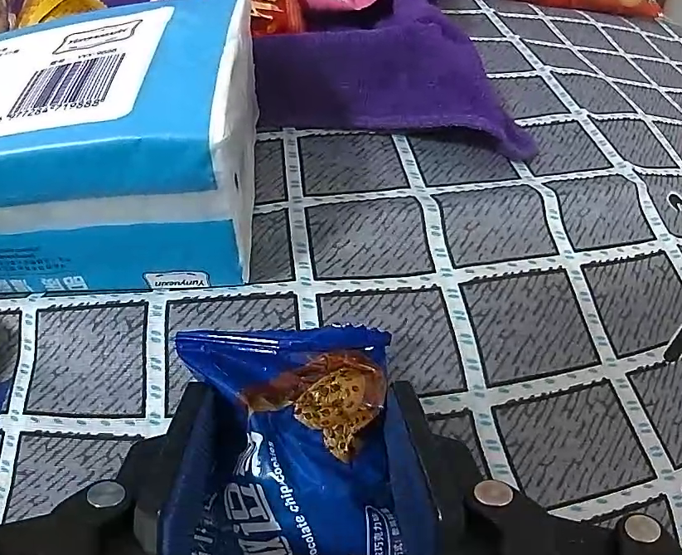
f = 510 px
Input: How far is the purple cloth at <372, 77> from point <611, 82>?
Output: 14.5 centimeters
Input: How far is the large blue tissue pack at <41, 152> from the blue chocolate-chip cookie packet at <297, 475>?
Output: 9.3 centimeters
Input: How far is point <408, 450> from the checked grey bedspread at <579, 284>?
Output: 8.7 centimeters
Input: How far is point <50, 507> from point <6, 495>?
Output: 1.5 centimeters
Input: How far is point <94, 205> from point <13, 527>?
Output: 7.8 centimeters
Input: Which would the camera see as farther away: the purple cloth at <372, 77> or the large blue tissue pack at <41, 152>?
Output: the purple cloth
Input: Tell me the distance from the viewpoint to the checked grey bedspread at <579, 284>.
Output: 14.7 centimeters
